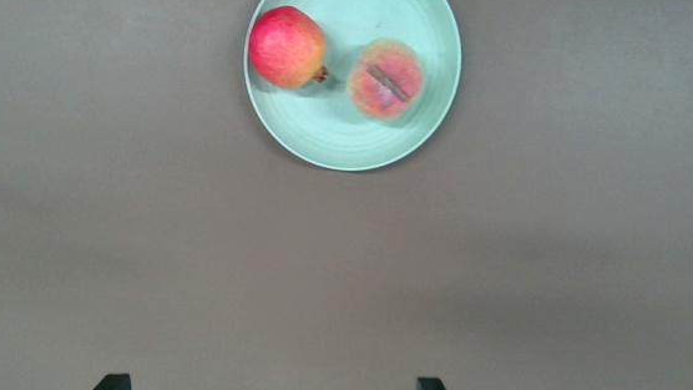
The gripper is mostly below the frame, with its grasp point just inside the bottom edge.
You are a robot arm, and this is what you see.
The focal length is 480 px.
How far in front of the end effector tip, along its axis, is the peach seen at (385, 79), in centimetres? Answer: ~31.9 centimetres.
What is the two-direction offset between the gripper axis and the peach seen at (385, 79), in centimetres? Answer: Right by 8.7 centimetres, up by 15.2 centimetres.
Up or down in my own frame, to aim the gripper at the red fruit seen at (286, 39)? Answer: Up.
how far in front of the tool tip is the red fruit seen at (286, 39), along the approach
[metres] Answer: ~0.316 metres.
